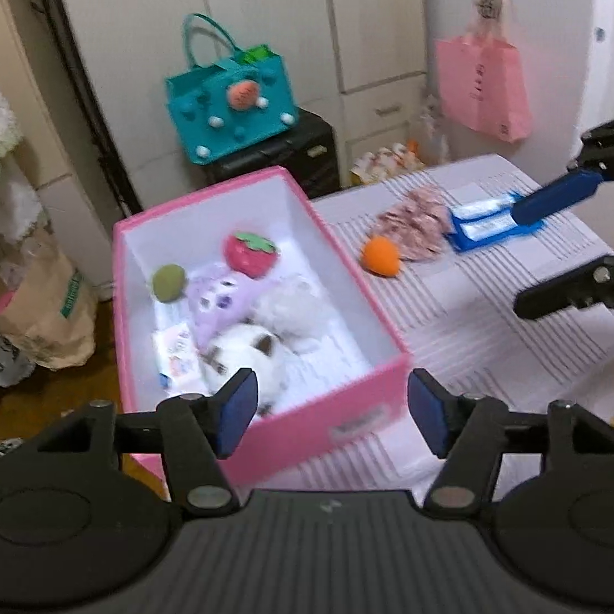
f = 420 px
To approach the pink box at [185, 231], should a gripper at the image's centre head left or right in the picture? Answer: Left
If this photo were flipped left-to-right, on which side would the pink box at [185, 231] appear, left or right? Answer: Right
